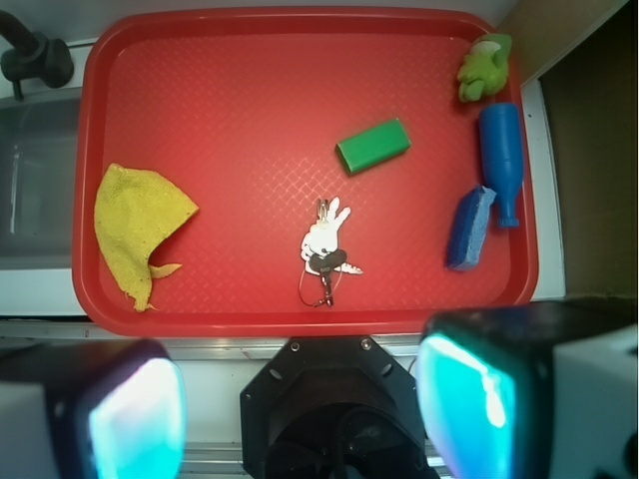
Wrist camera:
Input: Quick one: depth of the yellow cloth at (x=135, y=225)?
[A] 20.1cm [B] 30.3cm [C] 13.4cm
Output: B
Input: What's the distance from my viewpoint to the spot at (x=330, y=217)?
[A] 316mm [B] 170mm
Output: A
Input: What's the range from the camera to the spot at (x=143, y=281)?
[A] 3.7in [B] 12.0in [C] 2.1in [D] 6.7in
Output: B
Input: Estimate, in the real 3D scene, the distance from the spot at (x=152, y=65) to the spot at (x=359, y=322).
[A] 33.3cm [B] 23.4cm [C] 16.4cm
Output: A
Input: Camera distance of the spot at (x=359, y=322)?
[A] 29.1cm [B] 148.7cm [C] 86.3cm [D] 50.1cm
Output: A
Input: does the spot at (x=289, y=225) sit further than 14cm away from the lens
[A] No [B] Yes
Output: B
